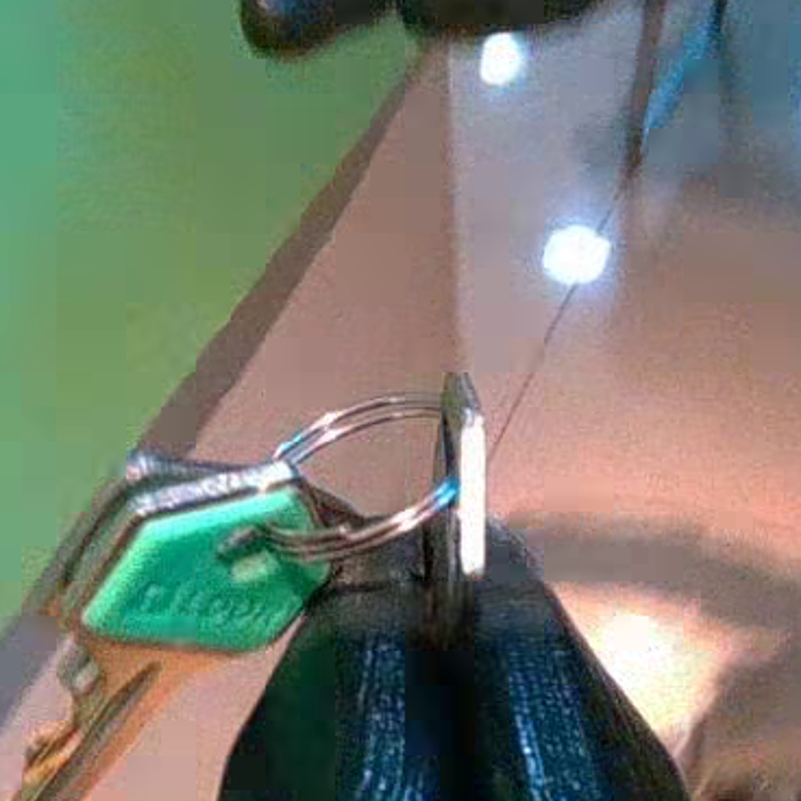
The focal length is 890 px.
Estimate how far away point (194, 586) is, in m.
0.082
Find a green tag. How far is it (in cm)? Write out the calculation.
Location: (173, 586)
Endpoints: (85, 608), (296, 561)
Size in pixels = sqrt((296 - 85)**2 + (608 - 561)**2) = 216 px
True size ~ 2.0 cm
Distance from the camera = focal length * true size / size in pixels = 890 * 2.0 / 216 = 8.2 cm
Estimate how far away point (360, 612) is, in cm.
7.4
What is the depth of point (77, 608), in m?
0.080
